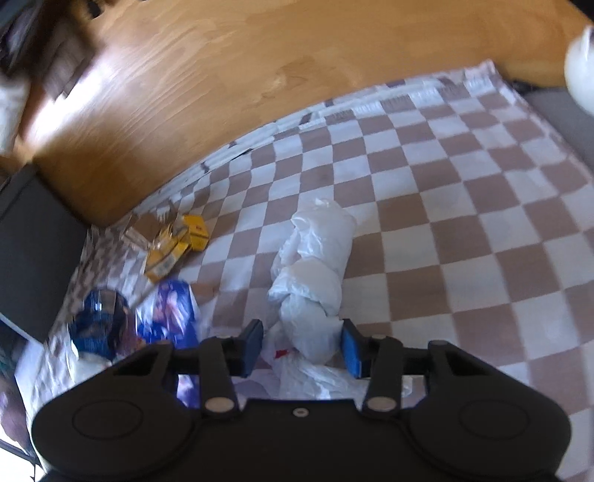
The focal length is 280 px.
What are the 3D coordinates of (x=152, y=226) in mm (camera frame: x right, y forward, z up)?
(-216, 350, 45)

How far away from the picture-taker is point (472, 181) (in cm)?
18.7

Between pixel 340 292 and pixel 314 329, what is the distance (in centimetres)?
2.5

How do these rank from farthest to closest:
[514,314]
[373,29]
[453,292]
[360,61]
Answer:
[360,61] → [373,29] → [453,292] → [514,314]

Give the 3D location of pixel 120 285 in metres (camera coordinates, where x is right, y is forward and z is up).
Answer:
(-0.303, 0.383, -0.046)

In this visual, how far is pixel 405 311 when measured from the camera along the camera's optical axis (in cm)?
15.7

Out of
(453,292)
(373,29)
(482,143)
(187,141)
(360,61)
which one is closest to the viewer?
(453,292)

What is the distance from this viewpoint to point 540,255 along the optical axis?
0.127 meters

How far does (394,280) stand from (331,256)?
0.178ft

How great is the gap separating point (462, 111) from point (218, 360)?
327mm

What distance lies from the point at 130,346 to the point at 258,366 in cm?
15.6

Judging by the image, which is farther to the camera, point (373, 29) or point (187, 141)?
point (187, 141)

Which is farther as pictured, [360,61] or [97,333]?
[360,61]

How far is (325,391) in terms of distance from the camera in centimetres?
11.8

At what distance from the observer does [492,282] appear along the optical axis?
13.8 centimetres

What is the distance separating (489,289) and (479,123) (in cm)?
19.2

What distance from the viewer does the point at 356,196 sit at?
0.239 meters

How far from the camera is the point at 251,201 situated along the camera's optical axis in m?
0.318

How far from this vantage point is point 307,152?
32.2cm

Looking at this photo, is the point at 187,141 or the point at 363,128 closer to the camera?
the point at 363,128

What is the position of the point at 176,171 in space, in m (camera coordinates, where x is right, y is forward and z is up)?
(-0.231, 0.448, 0.158)

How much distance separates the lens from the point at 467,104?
0.242 m

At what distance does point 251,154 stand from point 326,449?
39.0 centimetres
